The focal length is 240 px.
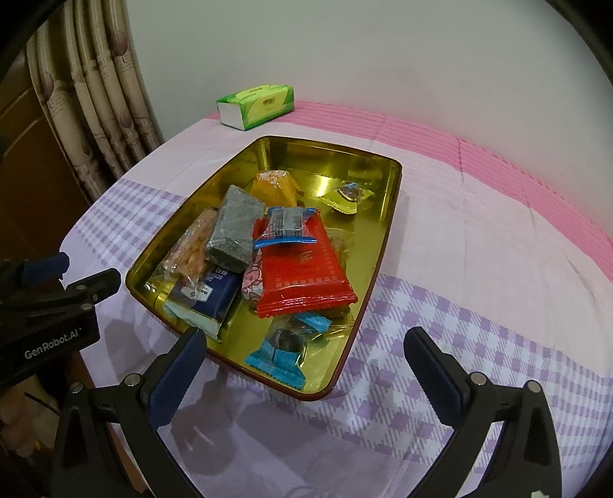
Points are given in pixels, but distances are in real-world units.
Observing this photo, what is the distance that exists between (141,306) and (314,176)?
0.25m

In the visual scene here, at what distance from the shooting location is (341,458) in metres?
0.12

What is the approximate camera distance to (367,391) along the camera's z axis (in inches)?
5.78

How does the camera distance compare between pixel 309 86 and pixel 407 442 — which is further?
pixel 309 86

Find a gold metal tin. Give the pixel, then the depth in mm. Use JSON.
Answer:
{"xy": [368, 161], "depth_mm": 238}

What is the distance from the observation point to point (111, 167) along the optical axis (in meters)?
0.67

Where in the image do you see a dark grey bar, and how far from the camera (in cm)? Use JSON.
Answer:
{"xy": [234, 230], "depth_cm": 17.3}

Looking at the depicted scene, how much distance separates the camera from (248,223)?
18.2 cm

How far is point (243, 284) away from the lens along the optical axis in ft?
0.58

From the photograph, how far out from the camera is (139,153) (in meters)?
0.77

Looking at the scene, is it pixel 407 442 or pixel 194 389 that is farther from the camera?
pixel 194 389

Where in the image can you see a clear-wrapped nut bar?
(192, 245)

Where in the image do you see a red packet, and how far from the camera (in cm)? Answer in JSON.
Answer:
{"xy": [303, 268], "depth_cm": 16.1}

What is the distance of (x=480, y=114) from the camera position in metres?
0.30

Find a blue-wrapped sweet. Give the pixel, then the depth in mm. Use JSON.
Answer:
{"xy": [284, 349], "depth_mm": 146}

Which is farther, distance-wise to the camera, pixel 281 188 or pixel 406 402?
pixel 281 188

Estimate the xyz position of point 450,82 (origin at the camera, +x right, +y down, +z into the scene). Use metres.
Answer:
(0.278, -0.339, 0.291)

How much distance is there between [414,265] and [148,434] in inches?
8.84

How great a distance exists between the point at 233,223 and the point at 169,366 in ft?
0.41

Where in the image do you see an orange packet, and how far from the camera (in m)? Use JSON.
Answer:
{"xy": [274, 186], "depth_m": 0.231}

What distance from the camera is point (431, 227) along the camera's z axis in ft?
0.76

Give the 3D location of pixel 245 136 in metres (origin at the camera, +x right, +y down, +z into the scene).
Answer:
(-0.107, -0.223, 0.378)

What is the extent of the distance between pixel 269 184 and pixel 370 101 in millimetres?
365
